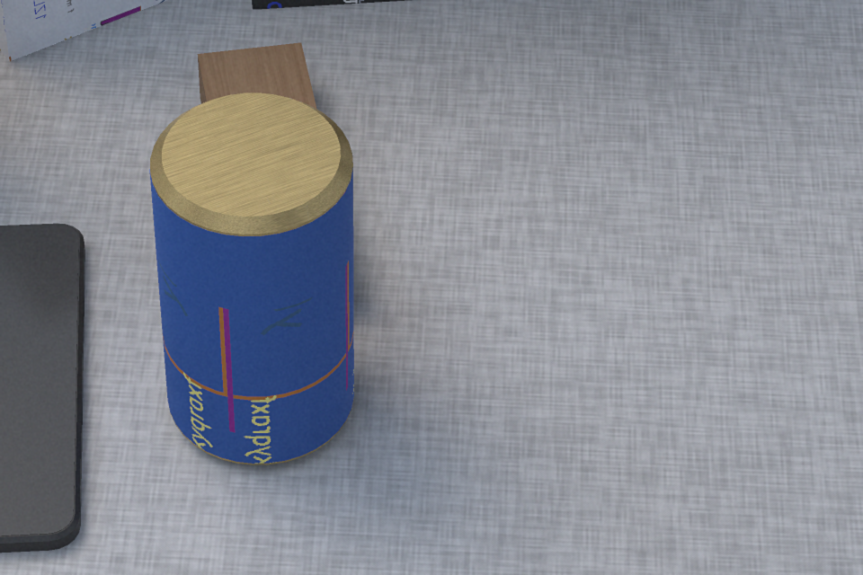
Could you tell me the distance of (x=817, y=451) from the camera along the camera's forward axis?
96.8cm

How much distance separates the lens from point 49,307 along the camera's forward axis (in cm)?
99.8

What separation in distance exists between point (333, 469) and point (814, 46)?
295mm

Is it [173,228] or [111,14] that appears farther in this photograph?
[111,14]

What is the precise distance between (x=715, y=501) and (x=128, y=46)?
1.052 feet

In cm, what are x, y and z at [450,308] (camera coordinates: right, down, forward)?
(0.7, 0.8, 101.2)

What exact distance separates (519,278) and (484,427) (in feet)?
0.243

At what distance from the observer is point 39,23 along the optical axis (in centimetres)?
109.6

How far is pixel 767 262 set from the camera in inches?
40.61

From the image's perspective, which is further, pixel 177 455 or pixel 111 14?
pixel 111 14

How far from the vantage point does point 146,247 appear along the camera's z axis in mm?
1031

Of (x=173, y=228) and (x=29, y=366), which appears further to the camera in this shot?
(x=29, y=366)

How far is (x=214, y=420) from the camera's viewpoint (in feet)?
3.089

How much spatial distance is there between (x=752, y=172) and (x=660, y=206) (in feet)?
0.136

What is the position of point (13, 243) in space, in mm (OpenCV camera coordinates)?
(-155, -16, 1020)

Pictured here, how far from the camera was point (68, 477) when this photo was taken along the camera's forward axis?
94.3cm

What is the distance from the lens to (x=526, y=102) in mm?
1090
